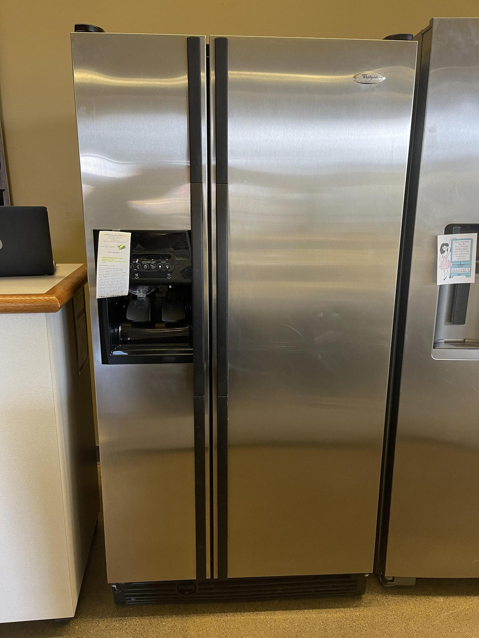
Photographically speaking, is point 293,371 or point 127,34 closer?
point 127,34

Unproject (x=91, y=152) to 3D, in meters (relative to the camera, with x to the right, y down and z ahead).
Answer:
(-0.41, -0.46, 1.24)

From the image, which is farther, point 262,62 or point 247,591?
point 247,591

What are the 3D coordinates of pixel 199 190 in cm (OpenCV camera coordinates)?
(-11, -37, 126)

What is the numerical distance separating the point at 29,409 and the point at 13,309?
1.06ft

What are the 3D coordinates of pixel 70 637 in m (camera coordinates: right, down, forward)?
(-0.58, 1.10, 1.53)

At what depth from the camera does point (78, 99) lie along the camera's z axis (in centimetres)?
121

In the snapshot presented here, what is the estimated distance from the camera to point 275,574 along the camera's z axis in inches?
63.8

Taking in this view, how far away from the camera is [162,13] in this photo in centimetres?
196

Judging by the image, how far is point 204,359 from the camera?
1369mm

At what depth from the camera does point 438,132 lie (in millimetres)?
1323

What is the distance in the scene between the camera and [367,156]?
4.30ft

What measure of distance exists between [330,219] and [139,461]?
983 millimetres

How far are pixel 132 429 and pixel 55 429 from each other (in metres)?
0.23

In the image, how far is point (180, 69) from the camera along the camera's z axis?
3.97 feet

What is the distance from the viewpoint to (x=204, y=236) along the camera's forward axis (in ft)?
4.28

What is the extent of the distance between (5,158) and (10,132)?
0.38ft

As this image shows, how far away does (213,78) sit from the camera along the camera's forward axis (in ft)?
4.01

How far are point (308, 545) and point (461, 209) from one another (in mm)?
1252

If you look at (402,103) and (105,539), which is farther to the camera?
(105,539)

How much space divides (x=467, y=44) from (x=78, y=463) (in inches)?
72.0
